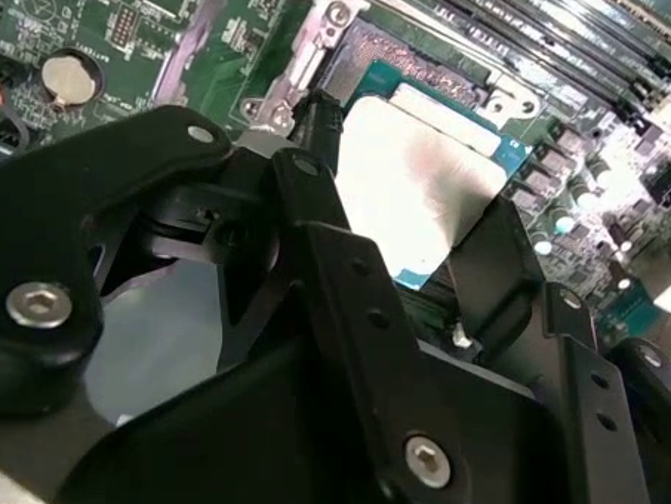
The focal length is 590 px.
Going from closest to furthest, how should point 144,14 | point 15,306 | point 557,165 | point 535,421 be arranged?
point 15,306 < point 535,421 < point 144,14 < point 557,165

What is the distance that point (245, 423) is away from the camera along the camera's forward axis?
69mm

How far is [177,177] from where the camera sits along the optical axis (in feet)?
0.323

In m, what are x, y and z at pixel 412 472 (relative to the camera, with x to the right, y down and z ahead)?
(0.008, 0.023, 0.062)

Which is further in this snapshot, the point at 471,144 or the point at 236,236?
the point at 471,144

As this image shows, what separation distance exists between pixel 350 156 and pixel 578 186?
14.2 cm

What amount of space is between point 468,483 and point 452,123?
3.77 inches

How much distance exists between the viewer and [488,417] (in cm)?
8.5

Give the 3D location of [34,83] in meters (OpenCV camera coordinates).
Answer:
(-0.119, -0.067, 0.233)

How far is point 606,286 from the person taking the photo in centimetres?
27.9

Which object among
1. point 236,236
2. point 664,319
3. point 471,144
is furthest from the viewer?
point 664,319

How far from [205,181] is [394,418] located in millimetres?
58

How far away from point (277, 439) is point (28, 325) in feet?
0.097

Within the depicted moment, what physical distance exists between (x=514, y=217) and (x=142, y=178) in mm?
93

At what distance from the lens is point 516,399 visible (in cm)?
9.1

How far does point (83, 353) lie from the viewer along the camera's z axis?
65 millimetres

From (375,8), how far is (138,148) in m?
0.139

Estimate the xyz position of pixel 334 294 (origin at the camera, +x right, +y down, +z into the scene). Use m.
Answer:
(0.000, 0.006, 0.081)

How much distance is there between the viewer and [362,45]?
212 millimetres

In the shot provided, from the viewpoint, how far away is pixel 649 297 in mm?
271

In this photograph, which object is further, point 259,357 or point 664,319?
point 664,319

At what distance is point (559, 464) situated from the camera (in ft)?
0.259

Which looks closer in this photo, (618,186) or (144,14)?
(144,14)
